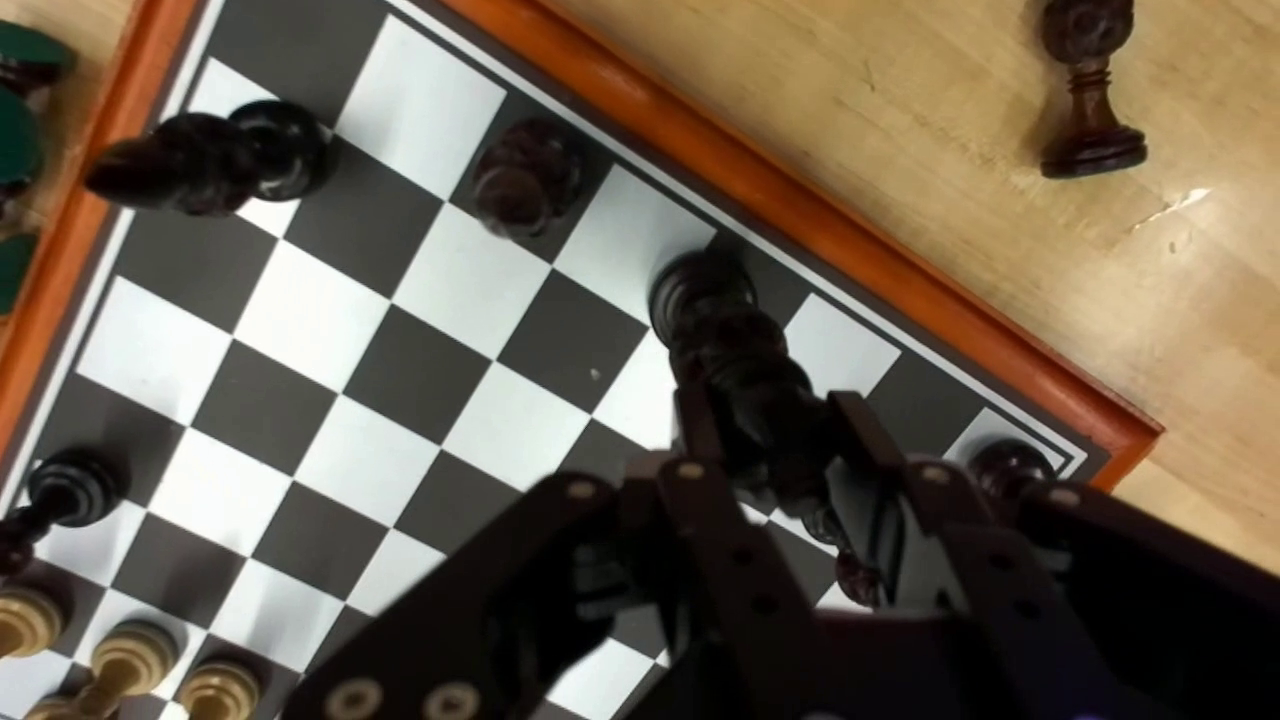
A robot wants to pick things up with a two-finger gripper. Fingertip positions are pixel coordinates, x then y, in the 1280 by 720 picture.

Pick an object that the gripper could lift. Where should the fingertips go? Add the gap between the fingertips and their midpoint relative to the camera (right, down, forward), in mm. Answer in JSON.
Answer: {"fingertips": [[99, 208], [285, 123]], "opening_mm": 51, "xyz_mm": [-107, -46, 175]}

